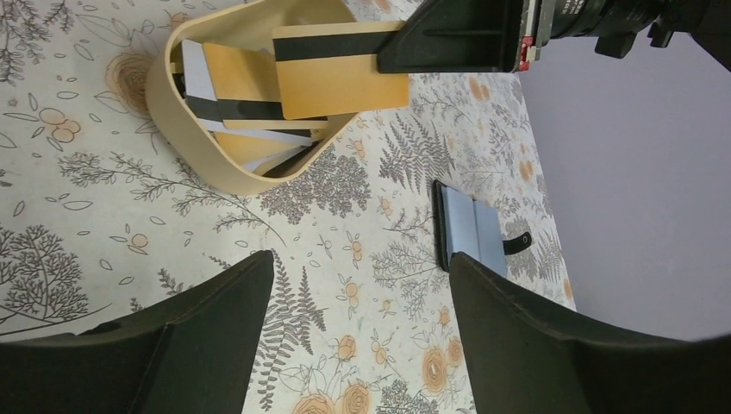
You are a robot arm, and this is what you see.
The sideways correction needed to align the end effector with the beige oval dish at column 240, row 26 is 8.4 cm to the left.
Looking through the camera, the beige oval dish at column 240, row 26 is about 24.9 cm away.
